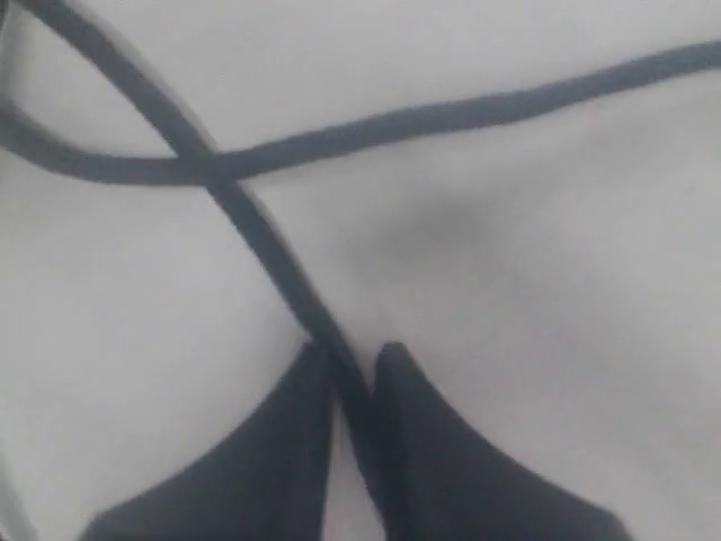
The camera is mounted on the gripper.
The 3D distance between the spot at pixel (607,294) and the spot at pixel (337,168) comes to 2.7 in.
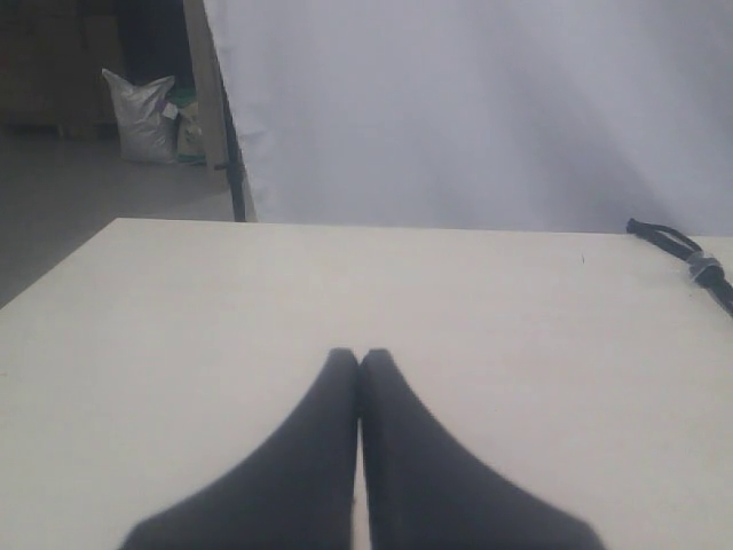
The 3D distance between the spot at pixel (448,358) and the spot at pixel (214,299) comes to 9.6 in.
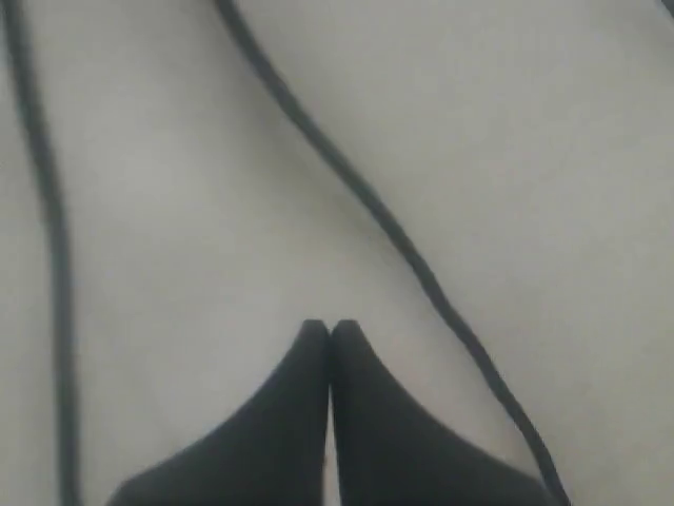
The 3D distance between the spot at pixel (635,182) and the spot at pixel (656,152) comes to 0.7 in.
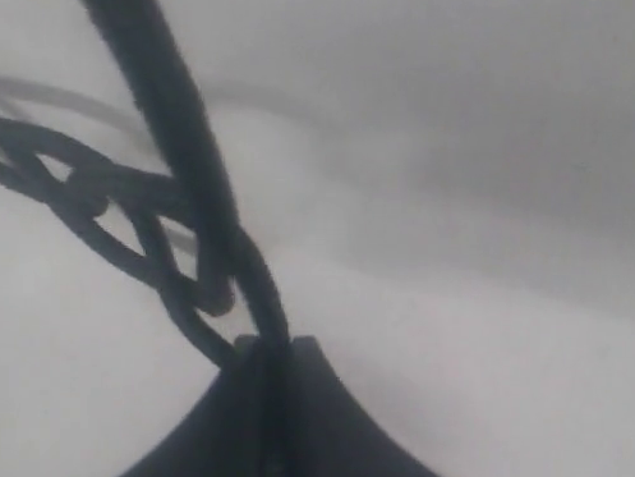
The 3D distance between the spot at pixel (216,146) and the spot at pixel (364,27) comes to 2.0 in.
